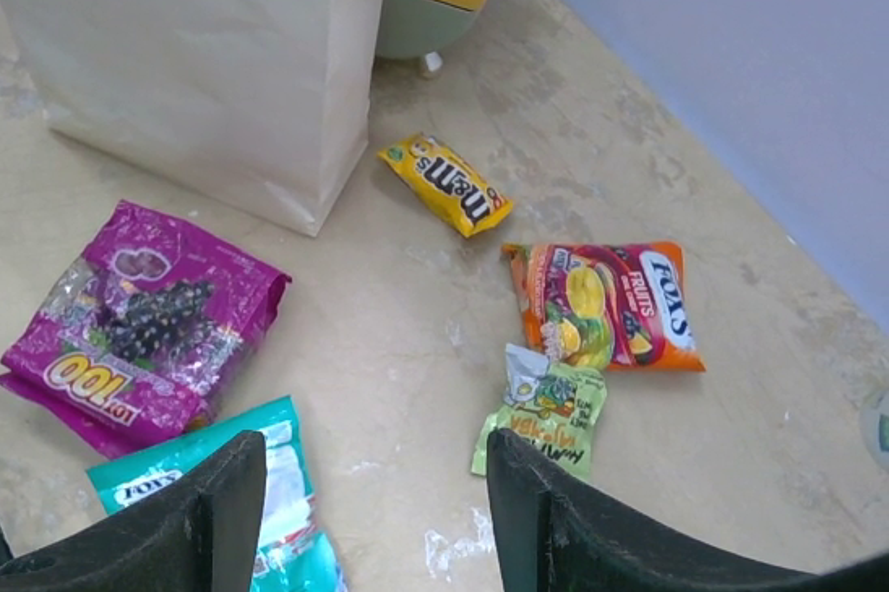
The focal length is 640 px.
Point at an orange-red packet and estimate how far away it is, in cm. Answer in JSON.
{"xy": [602, 307], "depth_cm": 50.2}
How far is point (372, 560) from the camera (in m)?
0.444
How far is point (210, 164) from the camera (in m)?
0.508
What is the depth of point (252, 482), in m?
0.132
